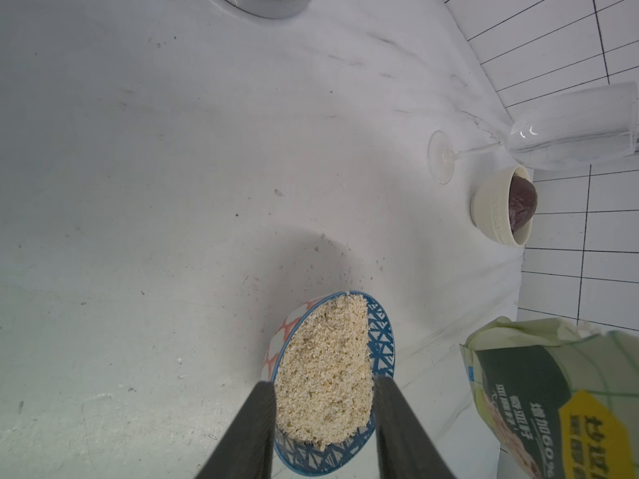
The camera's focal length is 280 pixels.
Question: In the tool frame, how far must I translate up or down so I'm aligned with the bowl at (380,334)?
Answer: Move 8.7 cm down.

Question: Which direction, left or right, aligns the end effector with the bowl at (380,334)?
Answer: Right, judging by the image.

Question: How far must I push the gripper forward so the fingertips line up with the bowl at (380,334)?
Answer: 10.8 cm forward.

